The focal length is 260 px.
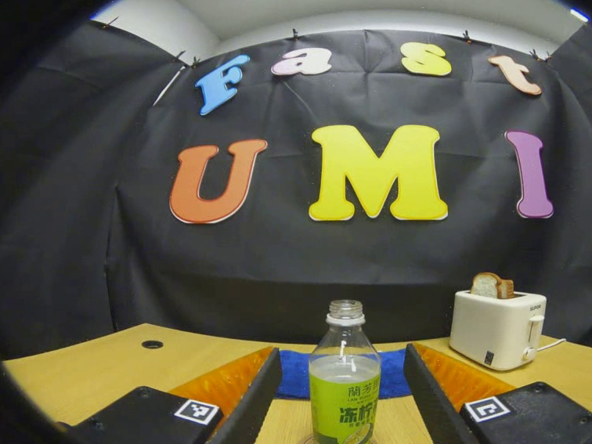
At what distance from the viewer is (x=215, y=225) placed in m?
0.613

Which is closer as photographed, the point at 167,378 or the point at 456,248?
the point at 167,378

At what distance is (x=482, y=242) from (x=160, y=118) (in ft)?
3.715

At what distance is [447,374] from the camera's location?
0.277 ft

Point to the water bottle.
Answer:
(344, 386)

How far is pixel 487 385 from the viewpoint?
6.2 cm

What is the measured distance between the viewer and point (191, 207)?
0.643 m

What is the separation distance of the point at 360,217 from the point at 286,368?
1.259ft

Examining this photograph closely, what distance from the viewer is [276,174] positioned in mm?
620

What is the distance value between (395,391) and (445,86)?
0.940 metres

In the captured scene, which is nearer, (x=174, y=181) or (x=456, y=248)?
(x=456, y=248)

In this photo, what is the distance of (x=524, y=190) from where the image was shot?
0.464 meters

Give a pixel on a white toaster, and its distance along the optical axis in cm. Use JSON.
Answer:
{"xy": [496, 328], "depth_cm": 28.8}

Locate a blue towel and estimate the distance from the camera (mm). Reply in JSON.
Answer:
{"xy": [294, 374], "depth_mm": 328}

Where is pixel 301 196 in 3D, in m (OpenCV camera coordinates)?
(0.011, -0.069, 0.587)

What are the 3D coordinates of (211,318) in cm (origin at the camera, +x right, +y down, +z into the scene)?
(-22.6, 26.7, 56.9)

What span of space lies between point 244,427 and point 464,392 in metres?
0.095

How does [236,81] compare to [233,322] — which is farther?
[236,81]

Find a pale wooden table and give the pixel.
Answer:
(98, 366)

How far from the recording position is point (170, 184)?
686mm

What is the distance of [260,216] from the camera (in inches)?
23.34
